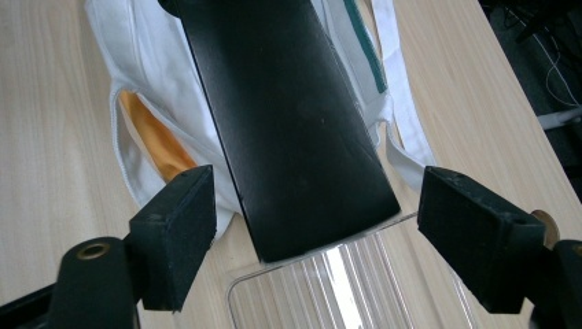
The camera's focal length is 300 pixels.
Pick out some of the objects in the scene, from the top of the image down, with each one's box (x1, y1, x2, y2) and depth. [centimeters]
white fabric bag: [85, 0, 432, 239]; 24.1 cm
clear plastic tray: [228, 233, 412, 329]; 26.7 cm

